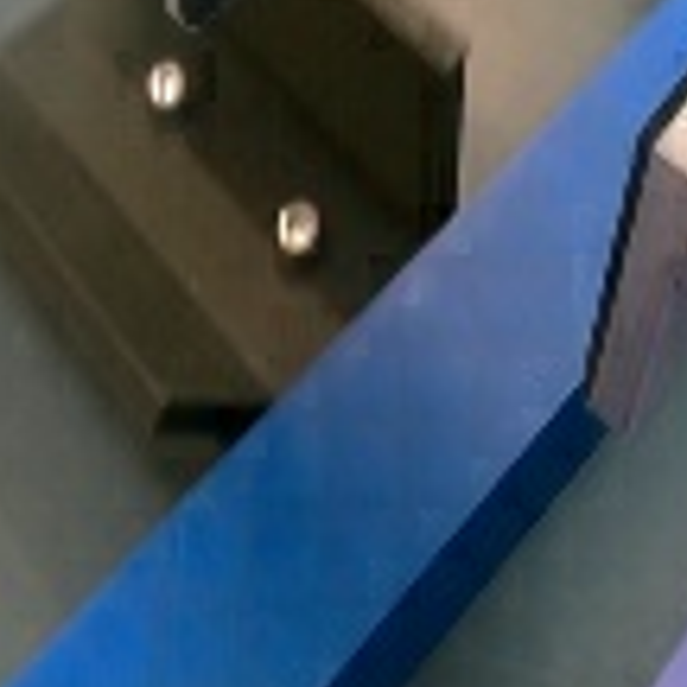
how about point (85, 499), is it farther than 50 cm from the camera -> No.
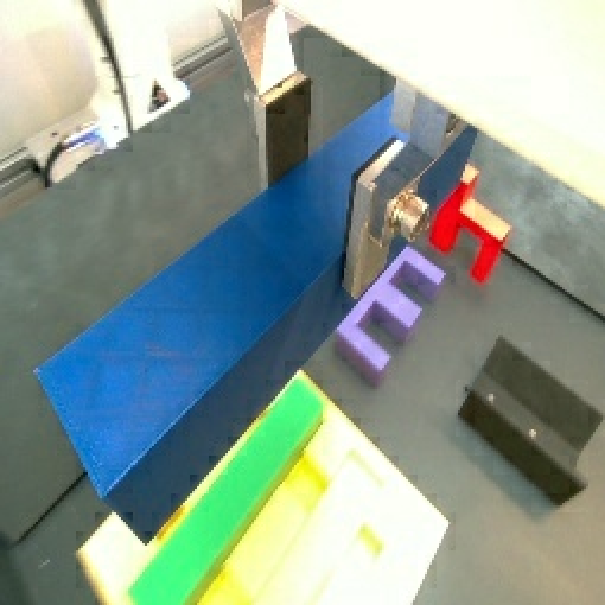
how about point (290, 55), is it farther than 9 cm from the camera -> Yes.
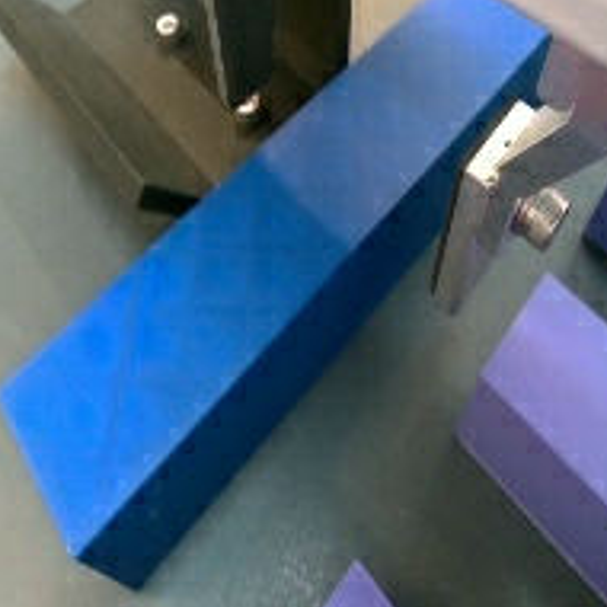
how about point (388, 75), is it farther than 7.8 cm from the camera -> Yes.
